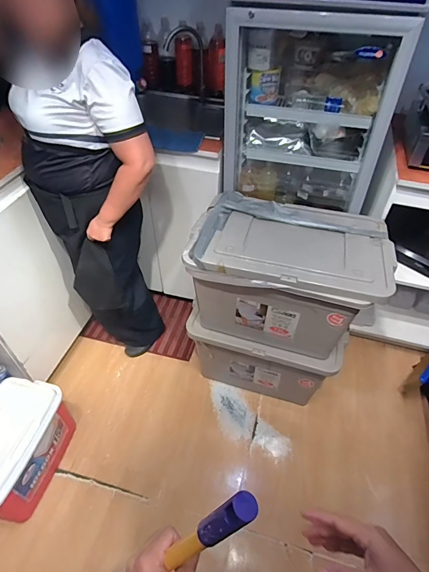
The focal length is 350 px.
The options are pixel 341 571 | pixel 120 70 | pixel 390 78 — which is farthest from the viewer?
pixel 390 78

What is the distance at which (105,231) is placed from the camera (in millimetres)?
1147

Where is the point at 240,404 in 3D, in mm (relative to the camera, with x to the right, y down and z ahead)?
(119, 533, 1558)

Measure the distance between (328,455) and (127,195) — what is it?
130.9 centimetres

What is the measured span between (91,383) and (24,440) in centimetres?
47.4

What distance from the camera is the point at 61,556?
1.178 metres

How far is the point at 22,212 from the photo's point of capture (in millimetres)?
1206

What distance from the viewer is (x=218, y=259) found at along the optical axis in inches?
42.27

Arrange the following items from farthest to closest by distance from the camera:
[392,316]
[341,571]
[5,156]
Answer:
1. [392,316]
2. [5,156]
3. [341,571]

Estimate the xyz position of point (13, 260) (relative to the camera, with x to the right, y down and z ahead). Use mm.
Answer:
(-682, -87, 1208)

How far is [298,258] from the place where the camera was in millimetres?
1182

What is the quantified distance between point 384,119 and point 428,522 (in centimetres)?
153.0

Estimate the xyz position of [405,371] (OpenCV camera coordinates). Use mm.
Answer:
(979, 441, 1754)

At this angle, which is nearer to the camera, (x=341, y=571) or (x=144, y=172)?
(x=341, y=571)

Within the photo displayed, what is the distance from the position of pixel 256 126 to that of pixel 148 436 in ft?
4.327

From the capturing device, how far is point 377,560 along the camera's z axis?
368 millimetres

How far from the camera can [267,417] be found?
1.527 m

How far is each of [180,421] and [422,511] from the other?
105.5 centimetres

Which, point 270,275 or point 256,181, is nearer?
point 270,275

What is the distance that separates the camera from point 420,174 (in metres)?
1.171

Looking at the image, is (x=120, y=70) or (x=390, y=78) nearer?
(x=120, y=70)

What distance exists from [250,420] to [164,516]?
49.4 centimetres

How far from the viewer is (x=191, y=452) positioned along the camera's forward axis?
55.54 inches
